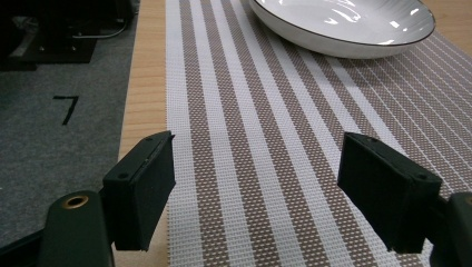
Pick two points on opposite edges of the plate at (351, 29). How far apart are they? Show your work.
True size ≈ 13.9 cm
Edge pixels: (272, 29), (433, 29)
Size in the image = 433 - 272 = 161 px
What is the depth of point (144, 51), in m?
0.196
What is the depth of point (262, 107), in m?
0.169
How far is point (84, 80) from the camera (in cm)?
108.1
